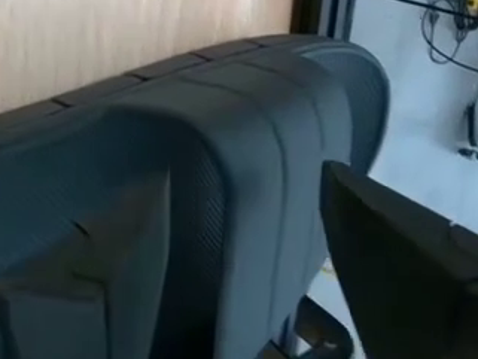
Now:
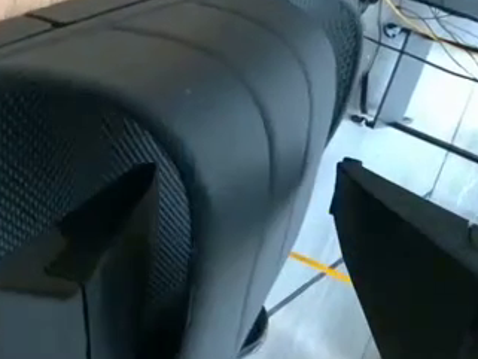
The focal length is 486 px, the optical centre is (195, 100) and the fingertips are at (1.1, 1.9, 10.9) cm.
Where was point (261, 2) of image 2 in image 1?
[292, 62]
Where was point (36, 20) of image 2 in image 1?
[131, 77]
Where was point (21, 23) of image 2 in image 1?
[121, 79]
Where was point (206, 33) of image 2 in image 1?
[247, 85]
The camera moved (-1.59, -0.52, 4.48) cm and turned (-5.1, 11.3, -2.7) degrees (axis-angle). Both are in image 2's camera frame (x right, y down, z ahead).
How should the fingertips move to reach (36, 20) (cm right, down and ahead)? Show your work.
In image 1: (131, 77)
Lens distortion: small
Corrected for the turn = (131, 77) rotated by (5.1, -11.3, 2.7) degrees = (31, 26)
Disparity in y = 26 − 20 = 6 px, too small to triangulate
Depth ≈ 12.6 cm
Right of the camera = (x − centre x) × depth ÷ focal length = (36 − 195) × 12.6 ÷ 486 = -4.1 cm
Down from the camera = (y − centre y) × depth ÷ focal length = (20 − 100) × 12.6 ÷ 486 = -2.1 cm
From the fingertips = (right, down, depth) − fingertips = (-4.1, -2.1, 12.6) − (1.1, 1.9, 10.9) = (-5.2, -4.0, 1.7) cm
Between the fingers? no
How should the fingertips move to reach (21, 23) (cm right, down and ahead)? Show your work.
In image 1: (121, 79)
Lens distortion: small
Corrected for the turn = (121, 79) rotated by (5.1, -11.3, 2.7) degrees = (20, 27)
Disparity in y = 27 − 23 = 4 px, too small to triangulate
Depth ≈ 12.3 cm
Right of the camera = (x − centre x) × depth ÷ focal length = (21 − 195) × 12.3 ÷ 486 = -4.4 cm
Down from the camera = (y − centre y) × depth ÷ focal length = (23 − 100) × 12.3 ÷ 486 = -1.9 cm
From the fingertips = (right, down, depth) − fingertips = (-4.4, -1.9, 12.3) − (1.1, 1.9, 10.9) = (-5.5, -3.8, 1.4) cm
Between the fingers? no
